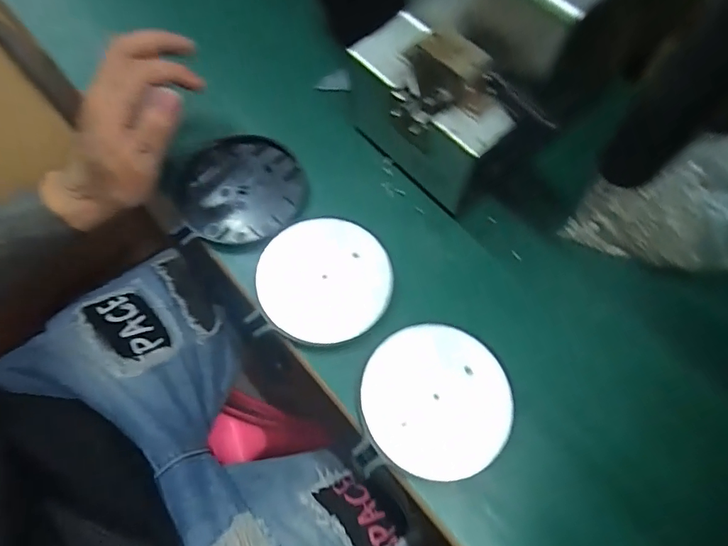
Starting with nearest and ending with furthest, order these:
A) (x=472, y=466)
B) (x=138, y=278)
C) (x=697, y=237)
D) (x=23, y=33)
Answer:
(x=472, y=466), (x=697, y=237), (x=23, y=33), (x=138, y=278)

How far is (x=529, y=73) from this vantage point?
0.270m

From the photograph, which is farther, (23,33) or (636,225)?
(23,33)

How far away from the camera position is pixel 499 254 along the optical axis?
1.145 feet

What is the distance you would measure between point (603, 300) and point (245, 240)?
0.268 metres

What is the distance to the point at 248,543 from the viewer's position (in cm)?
39.7

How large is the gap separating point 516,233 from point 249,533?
13.61 inches

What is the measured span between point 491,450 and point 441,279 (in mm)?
124

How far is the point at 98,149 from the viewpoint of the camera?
31.6cm

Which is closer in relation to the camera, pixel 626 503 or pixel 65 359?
pixel 626 503

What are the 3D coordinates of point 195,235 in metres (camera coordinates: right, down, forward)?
(-0.129, -0.028, 0.349)

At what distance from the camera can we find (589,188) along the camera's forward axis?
13.54 inches

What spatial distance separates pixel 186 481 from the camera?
405 millimetres

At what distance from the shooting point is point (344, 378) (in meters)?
0.311

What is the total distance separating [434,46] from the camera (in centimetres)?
29.3

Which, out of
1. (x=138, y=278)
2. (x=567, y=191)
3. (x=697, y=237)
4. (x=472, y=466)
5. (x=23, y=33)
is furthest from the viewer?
(x=138, y=278)

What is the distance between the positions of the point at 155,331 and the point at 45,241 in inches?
6.70

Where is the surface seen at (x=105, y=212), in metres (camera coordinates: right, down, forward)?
(-0.197, -0.046, 0.348)

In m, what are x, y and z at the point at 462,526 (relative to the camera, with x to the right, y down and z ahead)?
(0.061, 0.158, 0.284)

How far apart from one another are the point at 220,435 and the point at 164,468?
13.6 cm

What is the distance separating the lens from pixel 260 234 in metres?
0.351

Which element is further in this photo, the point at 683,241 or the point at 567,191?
the point at 567,191

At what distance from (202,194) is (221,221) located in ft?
0.109
